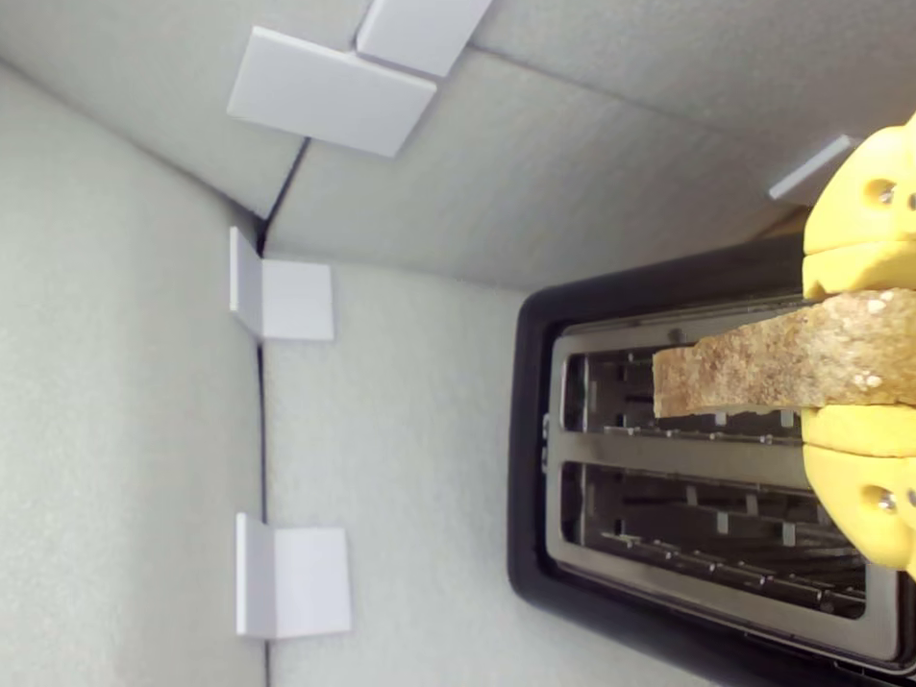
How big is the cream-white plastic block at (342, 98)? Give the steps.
Physical size ≈ 13.0 cm
Opposite edges: (239, 70), (418, 119)
Apparent size = √((418 − 239)² + (119 − 70)²) = 186 px
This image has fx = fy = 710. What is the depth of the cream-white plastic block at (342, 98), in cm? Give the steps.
Distance from the camera = focal length × physical size ÷ apparent size = 710 × 13.0 ÷ 186 = 49.6 cm
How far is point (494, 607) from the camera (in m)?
0.57
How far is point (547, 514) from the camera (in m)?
0.51
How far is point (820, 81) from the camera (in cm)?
52.6
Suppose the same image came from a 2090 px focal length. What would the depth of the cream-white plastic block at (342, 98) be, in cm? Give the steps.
Distance from the camera = focal length × physical size ÷ apparent size = 2090 × 13.0 ÷ 186 = 146.1 cm
